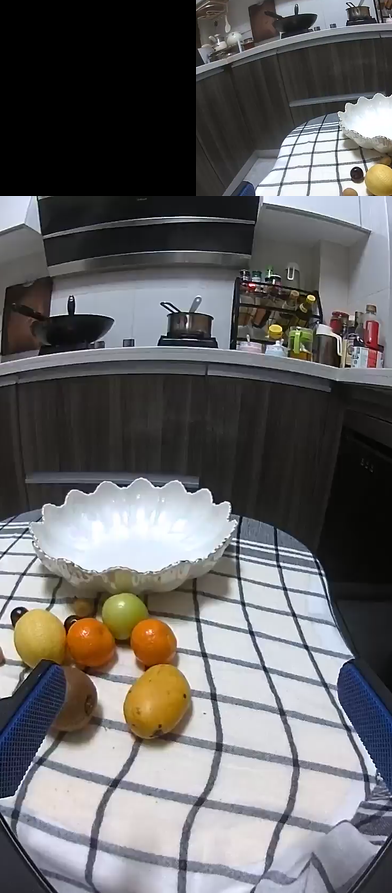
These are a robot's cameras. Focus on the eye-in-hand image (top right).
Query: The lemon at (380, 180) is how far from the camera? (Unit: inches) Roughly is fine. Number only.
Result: 9
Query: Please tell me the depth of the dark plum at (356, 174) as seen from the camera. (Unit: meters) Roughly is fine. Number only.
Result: 0.29
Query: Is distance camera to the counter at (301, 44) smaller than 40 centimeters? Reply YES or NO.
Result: NO
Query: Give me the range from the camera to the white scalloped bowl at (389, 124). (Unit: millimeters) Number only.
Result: 460
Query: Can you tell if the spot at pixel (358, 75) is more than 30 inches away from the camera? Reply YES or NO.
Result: YES
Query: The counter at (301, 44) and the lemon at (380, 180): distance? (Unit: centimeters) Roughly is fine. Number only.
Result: 87
